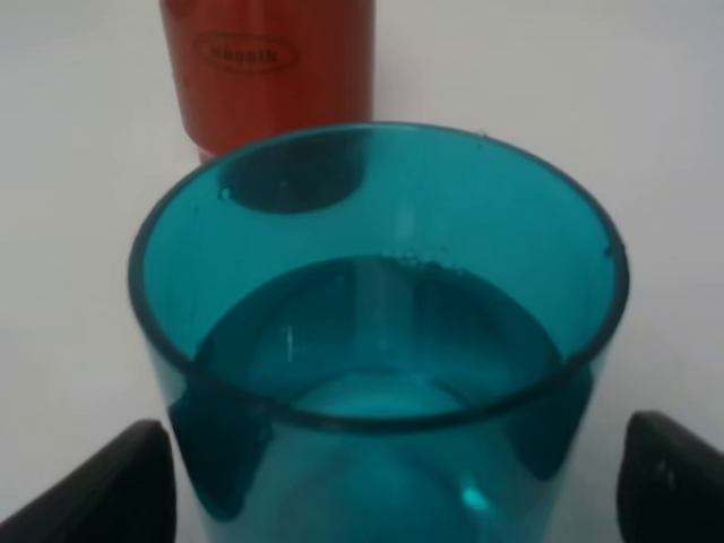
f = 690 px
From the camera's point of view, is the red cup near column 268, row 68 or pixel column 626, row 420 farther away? red cup near column 268, row 68
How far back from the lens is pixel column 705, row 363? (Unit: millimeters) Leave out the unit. 214
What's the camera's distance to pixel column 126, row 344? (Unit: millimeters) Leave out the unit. 222
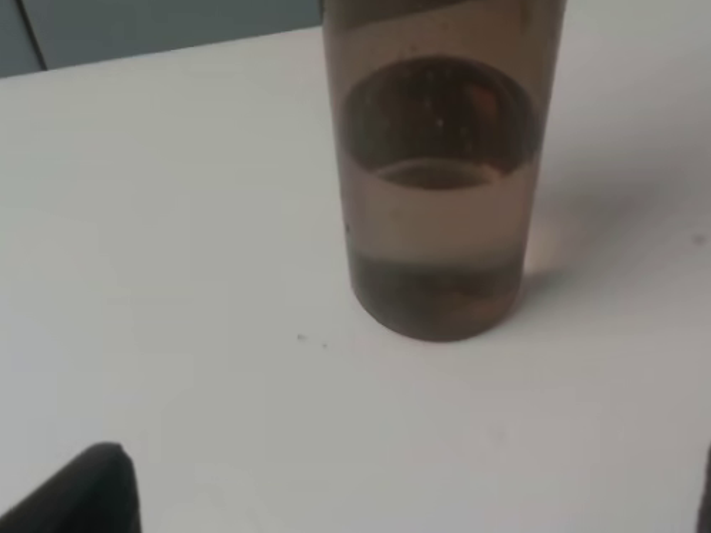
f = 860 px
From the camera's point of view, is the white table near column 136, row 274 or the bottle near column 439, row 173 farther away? white table
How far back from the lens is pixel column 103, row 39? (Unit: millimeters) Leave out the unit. 544
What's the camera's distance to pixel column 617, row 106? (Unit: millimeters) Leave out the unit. 380
